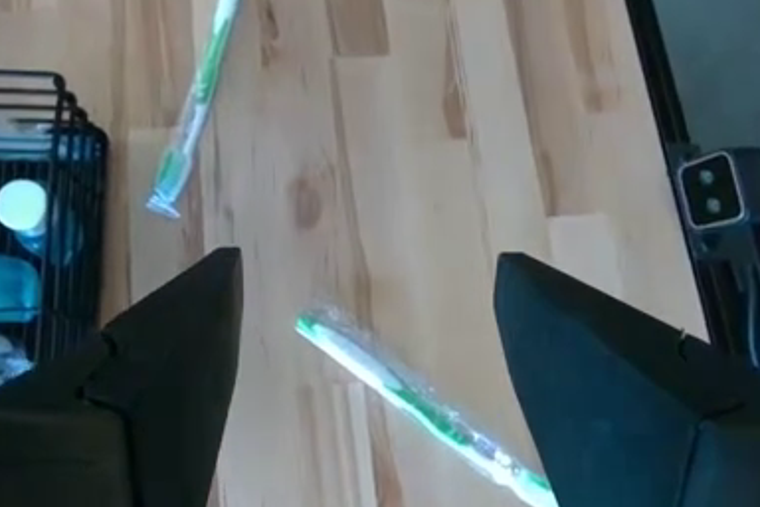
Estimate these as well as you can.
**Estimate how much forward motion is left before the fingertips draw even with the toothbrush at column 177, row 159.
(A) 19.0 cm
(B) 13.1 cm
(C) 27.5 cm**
C

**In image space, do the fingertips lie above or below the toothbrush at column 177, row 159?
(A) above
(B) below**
B

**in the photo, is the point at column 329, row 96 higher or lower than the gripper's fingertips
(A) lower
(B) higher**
B

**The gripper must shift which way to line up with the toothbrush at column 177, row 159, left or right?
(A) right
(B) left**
B

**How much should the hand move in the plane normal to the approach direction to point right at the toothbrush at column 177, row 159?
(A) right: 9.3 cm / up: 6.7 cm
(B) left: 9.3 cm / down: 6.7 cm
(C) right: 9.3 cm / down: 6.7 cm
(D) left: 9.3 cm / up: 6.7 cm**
B

